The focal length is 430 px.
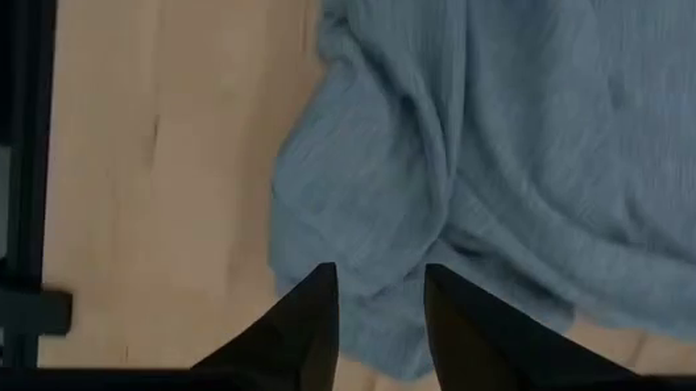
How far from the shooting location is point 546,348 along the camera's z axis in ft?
0.21

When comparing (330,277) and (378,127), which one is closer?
(330,277)

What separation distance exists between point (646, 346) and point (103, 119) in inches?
11.95

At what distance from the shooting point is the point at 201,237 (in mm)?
219

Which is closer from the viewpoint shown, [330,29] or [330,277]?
[330,277]

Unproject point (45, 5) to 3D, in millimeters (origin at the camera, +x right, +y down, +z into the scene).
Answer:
(-144, -90, 201)

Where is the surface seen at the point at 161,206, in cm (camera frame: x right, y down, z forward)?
(-9.5, 0.6, 21.6)

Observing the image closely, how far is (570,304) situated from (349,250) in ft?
0.38

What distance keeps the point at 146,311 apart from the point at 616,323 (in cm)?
24.7

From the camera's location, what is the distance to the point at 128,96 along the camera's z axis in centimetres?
20.8

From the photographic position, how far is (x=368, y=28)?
19.8 cm

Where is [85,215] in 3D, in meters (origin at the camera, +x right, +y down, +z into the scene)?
(-0.137, 0.010, 0.219)

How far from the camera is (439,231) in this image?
0.21 m

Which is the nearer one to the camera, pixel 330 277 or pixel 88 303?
pixel 330 277

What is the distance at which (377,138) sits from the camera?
20.7 centimetres

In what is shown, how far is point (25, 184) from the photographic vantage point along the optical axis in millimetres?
219

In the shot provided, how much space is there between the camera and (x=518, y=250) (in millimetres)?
214

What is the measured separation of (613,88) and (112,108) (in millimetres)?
241

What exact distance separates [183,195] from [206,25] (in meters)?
0.08

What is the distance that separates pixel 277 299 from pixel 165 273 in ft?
0.20

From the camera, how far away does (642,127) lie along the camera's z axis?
204 mm
